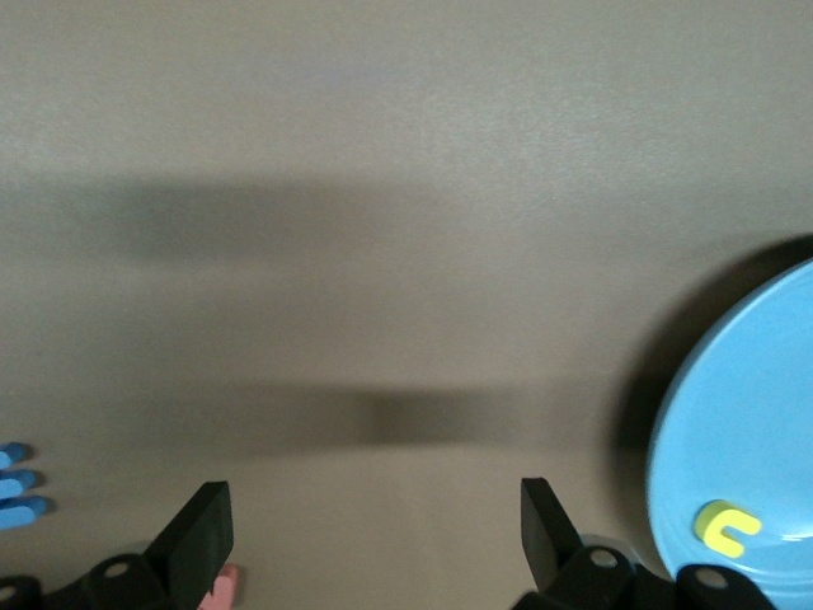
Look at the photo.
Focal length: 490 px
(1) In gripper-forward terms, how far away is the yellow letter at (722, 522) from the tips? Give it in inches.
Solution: Approximately 2.3 in
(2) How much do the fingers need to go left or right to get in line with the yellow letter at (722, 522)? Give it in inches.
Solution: Right: 6.3 in
